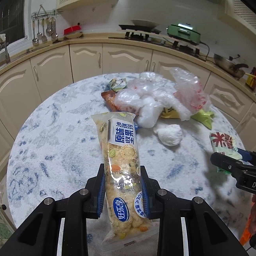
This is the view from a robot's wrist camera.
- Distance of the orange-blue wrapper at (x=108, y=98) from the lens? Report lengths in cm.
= 24.7
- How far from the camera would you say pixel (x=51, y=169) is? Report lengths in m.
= 0.159
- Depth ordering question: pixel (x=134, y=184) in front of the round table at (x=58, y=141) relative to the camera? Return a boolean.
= true
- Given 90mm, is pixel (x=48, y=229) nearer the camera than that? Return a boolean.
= true
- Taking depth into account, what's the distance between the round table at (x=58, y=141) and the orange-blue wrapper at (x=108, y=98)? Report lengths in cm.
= 13.0
